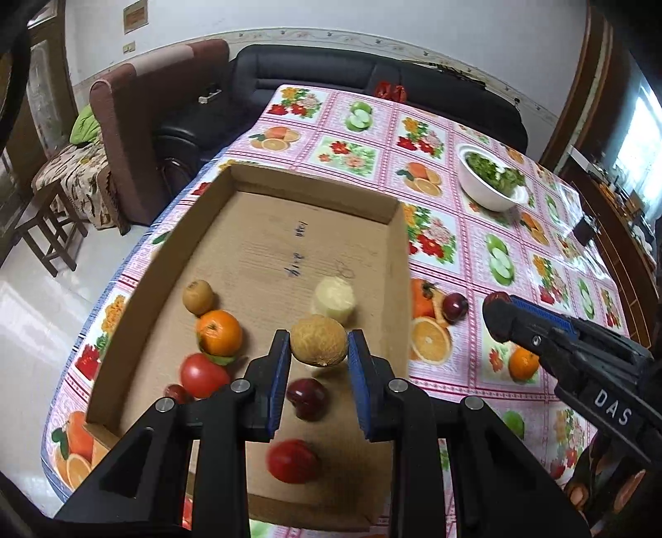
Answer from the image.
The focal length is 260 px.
**What's the depth of pixel (296,189) in this frame? In inches, please.**
11.0 inches.

**Compare the depth of pixel (448,273) and pixel (233,334); which is closer to the camera?**
Pixel (233,334).

**What distance separates pixel (420,330) from the camera? In inches, please.**
8.6 inches.

